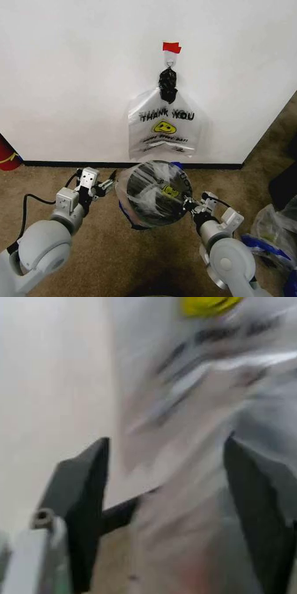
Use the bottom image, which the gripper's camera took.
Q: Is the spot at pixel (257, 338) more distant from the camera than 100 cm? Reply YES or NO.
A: NO.
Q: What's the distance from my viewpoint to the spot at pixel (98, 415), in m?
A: 0.461 m.
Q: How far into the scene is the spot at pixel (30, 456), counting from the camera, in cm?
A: 44.8 cm.
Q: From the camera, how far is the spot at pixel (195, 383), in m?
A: 0.466 m.
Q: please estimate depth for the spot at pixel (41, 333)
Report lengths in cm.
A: 36.7 cm.
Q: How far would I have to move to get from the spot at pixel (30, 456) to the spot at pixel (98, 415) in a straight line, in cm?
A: 11.7 cm.
